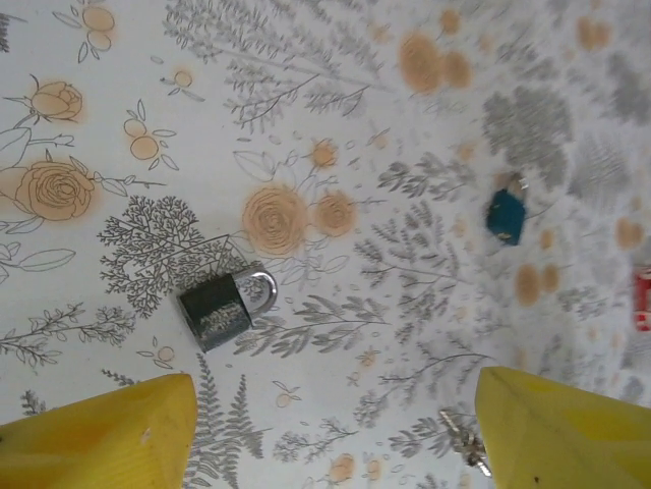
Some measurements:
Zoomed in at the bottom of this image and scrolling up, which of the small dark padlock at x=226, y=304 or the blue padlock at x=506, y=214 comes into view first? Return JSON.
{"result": "the small dark padlock"}
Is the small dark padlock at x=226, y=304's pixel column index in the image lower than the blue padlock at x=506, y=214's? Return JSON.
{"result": "yes"}
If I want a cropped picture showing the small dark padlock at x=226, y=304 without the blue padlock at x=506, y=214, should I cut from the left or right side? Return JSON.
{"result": "right"}
